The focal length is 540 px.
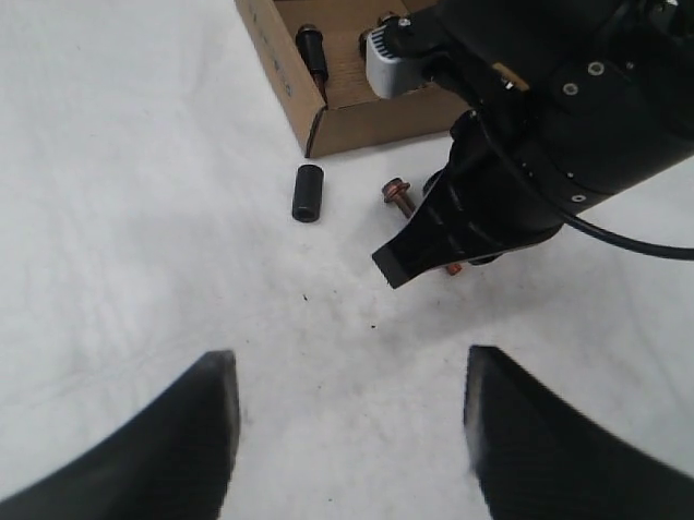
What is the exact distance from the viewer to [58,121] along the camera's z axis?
1.072 ft

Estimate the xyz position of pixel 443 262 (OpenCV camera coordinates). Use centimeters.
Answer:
(4.3, 0.1, 24.1)

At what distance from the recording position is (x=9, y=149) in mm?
312

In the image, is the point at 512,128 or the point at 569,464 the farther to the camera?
the point at 512,128

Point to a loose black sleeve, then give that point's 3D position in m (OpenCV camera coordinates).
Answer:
(308, 194), at (-0.024, -0.041, 0.332)

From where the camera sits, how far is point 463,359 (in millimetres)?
325

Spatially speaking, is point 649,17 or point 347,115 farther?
point 347,115

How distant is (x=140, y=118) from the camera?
0.342 metres

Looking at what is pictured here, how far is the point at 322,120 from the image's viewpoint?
327 mm

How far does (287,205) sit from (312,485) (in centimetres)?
16.2

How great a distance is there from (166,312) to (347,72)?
226 mm

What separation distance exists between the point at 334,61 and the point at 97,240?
0.716ft

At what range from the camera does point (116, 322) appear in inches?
11.20

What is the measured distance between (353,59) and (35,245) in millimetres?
257

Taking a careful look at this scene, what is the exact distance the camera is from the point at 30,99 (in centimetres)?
32.9

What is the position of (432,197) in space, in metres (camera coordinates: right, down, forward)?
(0.038, -0.027, 0.236)

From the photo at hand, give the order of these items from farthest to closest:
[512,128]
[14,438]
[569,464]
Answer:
[14,438] > [512,128] > [569,464]

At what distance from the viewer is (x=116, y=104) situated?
343mm
